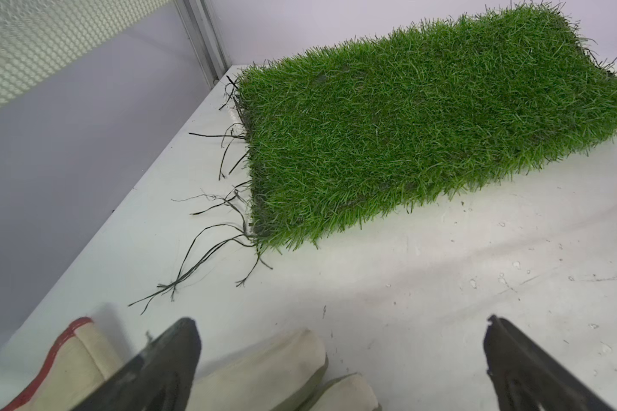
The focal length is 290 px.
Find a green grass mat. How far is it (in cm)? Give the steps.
Location: (410, 126)
Edges: (247, 164), (596, 61)
Size in the image = sqrt((596 - 247)**2 + (164 - 61)**2) = 364 px
Real size ~ 33.4 cm
Distance = focal length * real size / size in the image = 290 * 33.4 / 364 = 26.6 cm
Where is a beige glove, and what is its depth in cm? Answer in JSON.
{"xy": [253, 377], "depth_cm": 13.9}
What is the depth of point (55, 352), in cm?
16.8
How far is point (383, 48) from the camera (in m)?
0.287
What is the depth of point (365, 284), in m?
0.192
